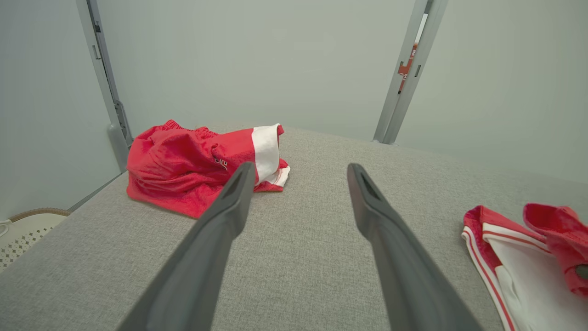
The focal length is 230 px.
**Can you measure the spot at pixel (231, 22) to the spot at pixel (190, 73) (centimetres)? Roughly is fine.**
Around 22cm

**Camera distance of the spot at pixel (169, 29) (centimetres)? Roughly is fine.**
Around 69cm

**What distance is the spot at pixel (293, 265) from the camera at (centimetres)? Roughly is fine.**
Around 21cm

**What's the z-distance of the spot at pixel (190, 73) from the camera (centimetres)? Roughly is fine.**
Around 75cm

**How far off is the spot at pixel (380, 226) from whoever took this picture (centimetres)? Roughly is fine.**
Around 7cm

